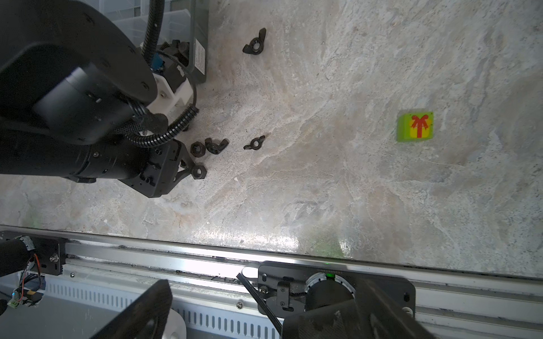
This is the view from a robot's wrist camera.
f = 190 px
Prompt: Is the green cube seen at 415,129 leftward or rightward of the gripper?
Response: right

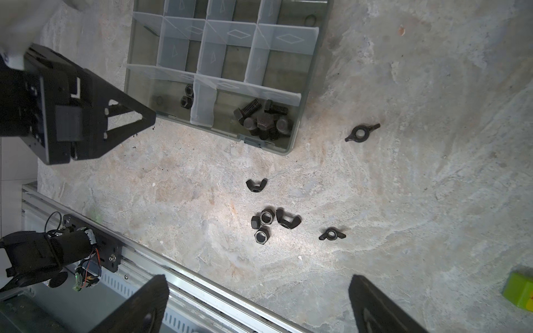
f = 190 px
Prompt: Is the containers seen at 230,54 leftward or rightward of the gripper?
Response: left

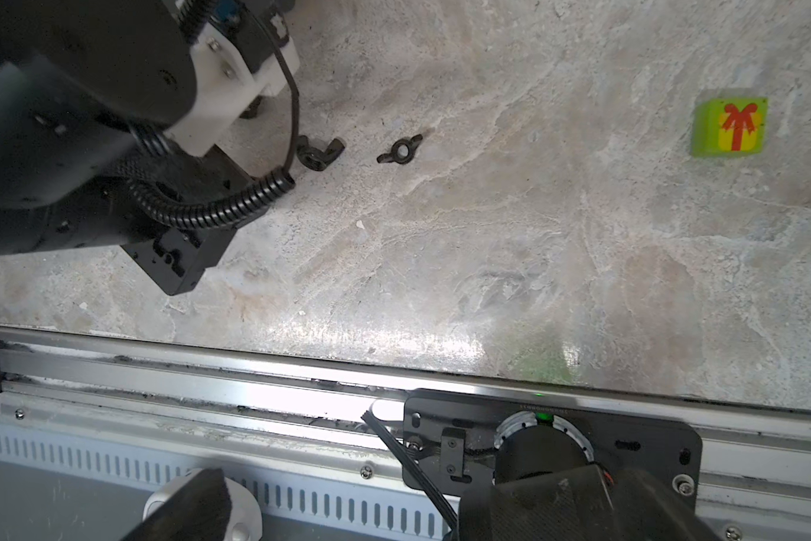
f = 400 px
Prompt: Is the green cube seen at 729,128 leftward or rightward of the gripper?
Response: right

